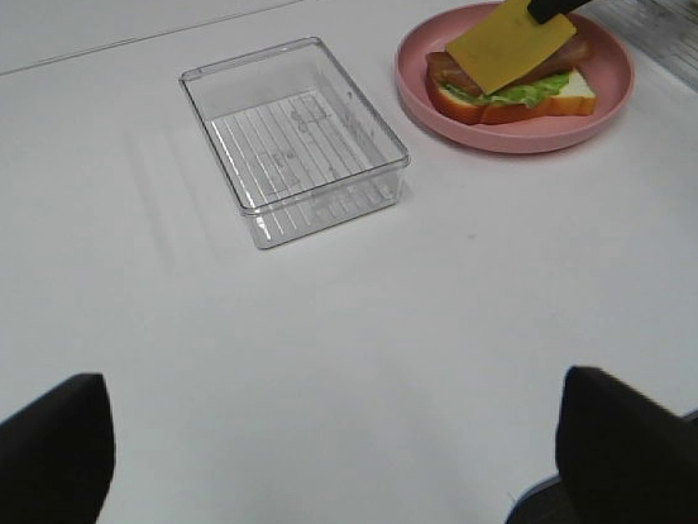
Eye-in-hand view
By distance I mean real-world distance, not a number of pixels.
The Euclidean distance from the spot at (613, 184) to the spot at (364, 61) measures 270 millimetres.
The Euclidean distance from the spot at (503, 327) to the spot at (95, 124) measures 411 millimetres.
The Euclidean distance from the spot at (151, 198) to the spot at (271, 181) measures 100 millimetres.
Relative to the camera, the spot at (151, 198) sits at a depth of 512 millimetres.
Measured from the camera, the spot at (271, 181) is 521 millimetres away.
